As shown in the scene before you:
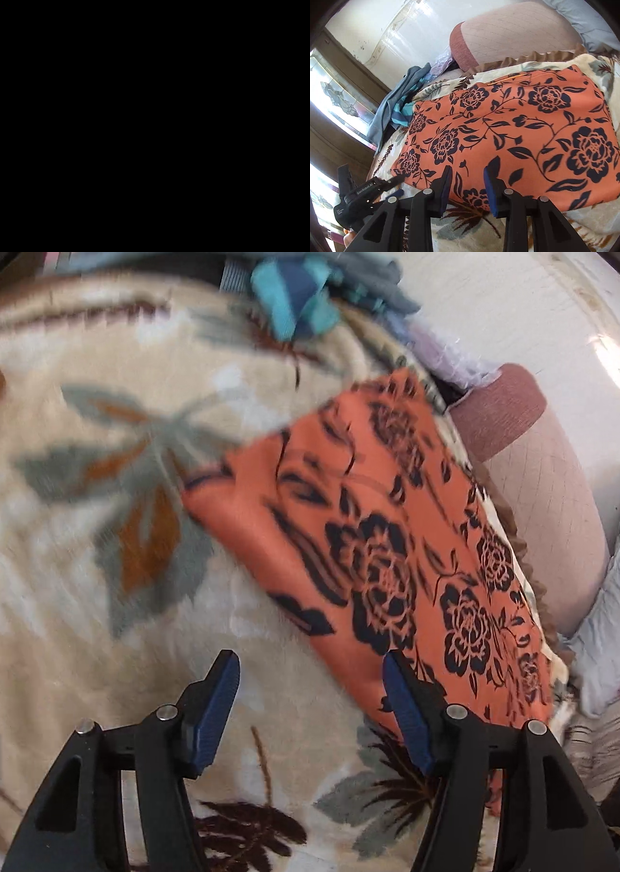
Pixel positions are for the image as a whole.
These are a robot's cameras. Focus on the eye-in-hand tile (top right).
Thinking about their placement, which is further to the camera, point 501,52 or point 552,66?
point 501,52

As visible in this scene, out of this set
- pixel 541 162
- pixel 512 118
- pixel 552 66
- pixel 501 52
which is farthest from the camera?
pixel 501 52

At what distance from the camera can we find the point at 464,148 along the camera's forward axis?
7.49 inches

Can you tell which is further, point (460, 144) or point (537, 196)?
point (460, 144)

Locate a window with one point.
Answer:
(337, 100)

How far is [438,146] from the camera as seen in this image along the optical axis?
233mm

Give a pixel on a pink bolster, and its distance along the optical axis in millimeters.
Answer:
(503, 35), 332 millimeters

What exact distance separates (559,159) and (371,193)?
278 millimetres

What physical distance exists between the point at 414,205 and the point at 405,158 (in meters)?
0.242

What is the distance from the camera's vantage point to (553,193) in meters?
0.093

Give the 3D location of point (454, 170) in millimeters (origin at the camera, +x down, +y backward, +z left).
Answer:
(69, -178, 16)

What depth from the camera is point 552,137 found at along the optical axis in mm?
133

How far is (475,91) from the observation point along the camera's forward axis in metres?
0.279

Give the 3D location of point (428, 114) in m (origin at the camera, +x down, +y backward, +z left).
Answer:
(-0.034, -0.339, 0.106)

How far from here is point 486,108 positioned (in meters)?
0.249

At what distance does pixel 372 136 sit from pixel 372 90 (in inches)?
25.18

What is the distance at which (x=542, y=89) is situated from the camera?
0.184m

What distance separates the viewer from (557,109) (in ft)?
0.501

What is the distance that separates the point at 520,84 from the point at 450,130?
0.175 m
